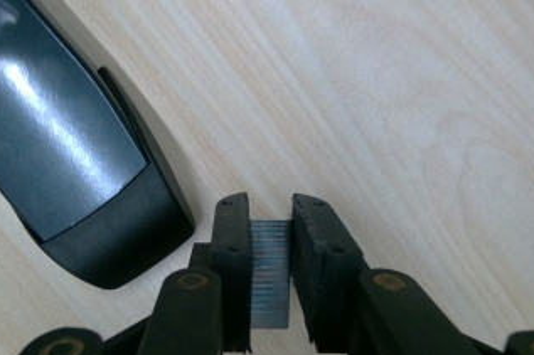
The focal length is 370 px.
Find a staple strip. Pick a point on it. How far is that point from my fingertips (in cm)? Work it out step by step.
Where the fingertips would meet: at (267, 223), depth ~ 11.2 cm
Staple strip: at (270, 273), depth ~ 9.6 cm
Forward = object depth - fingertip depth = 9.6 - 11.2 = -1.6 cm
Right of the fingertips ~ -0.1 cm
Down from the fingertips ~ 1.2 cm
Distance = sqrt(forward**2 + right**2 + down**2) = sqrt((-1.6)**2 + (-0.1)**2 + 1.2**2) = 2.0 cm
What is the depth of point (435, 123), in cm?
12.5
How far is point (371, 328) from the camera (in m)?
0.06
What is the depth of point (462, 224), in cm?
12.8
